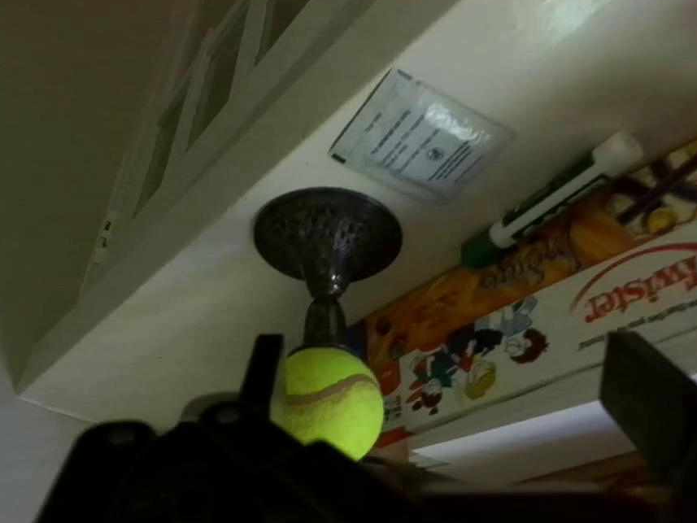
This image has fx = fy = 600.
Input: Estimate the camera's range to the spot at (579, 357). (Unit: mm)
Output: 295 mm
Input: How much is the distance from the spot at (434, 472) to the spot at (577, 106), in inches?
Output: 9.0 in
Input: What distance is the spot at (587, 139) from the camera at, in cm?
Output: 31.2 cm
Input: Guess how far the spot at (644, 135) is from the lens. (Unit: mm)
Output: 310 mm
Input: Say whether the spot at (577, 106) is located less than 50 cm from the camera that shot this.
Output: yes
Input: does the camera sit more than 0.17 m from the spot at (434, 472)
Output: yes
